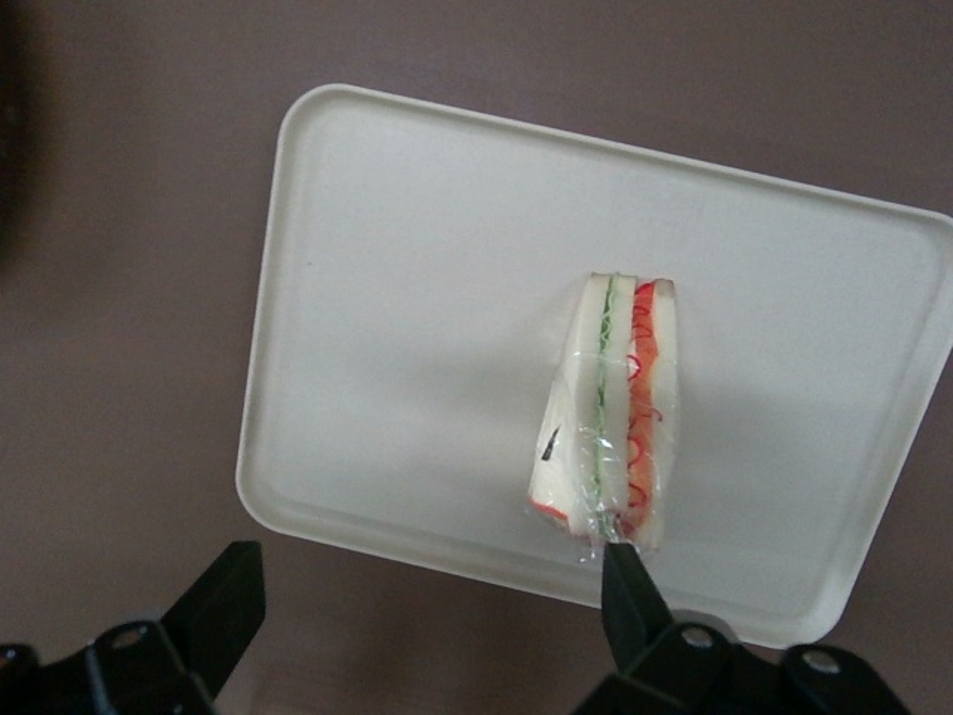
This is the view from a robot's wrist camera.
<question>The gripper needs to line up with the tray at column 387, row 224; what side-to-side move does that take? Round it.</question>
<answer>The arm's lateral step to align the jaws with the tray at column 387, row 224 is 0.04 meters to the left.</answer>
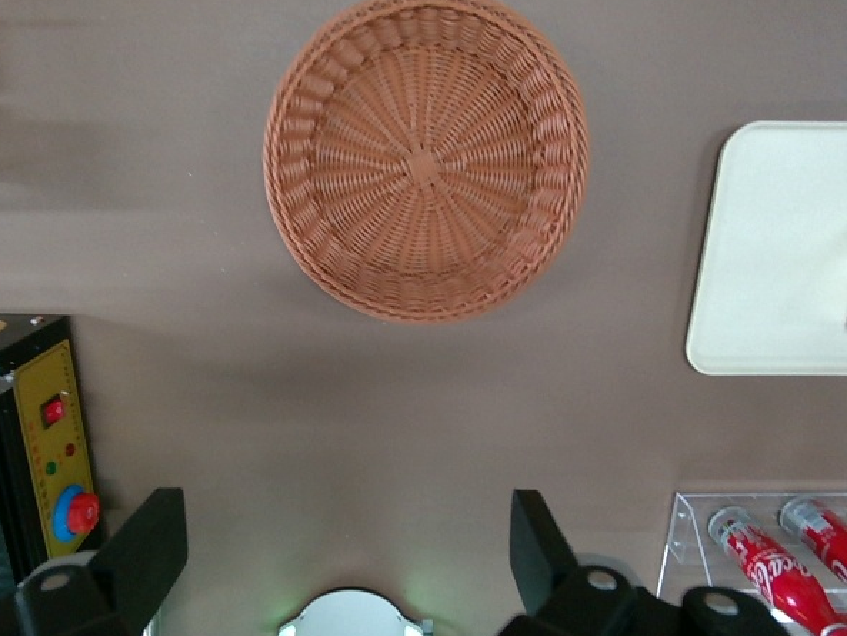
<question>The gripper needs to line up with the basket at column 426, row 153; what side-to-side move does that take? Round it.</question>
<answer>The arm's lateral step to align the jaws with the basket at column 426, row 153 is 0.05 meters to the right.</answer>
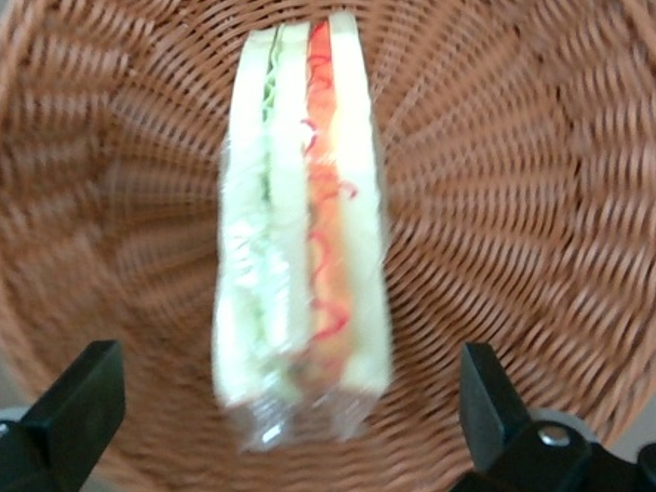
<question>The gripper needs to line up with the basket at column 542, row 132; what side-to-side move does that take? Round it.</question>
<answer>The arm's lateral step to align the jaws with the basket at column 542, row 132 is 0.11 meters to the right.</answer>
